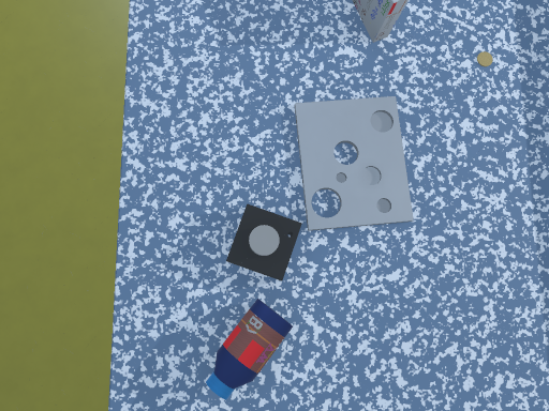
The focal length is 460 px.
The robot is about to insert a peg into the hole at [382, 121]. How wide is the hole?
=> approximately 29 mm
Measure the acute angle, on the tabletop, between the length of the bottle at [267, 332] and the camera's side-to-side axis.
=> approximately 52 degrees
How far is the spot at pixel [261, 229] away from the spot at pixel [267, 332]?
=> approximately 111 mm
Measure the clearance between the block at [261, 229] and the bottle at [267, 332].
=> approximately 28 mm
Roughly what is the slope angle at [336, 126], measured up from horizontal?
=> approximately 0 degrees
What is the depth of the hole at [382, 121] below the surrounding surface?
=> approximately 6 mm
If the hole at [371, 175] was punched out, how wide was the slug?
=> approximately 24 mm
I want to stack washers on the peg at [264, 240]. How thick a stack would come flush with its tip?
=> approximately 15 mm
